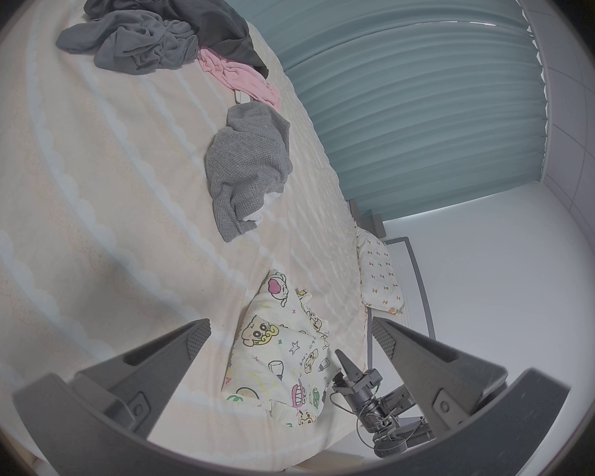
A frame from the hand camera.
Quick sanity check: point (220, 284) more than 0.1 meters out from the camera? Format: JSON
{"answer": true}
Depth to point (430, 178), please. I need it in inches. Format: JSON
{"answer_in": 53.7}
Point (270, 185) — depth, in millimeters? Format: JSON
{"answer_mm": 251}
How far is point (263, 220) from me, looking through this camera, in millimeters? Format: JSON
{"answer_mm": 311}
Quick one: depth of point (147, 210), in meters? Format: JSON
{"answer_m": 0.140}
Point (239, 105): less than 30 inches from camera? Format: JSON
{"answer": true}
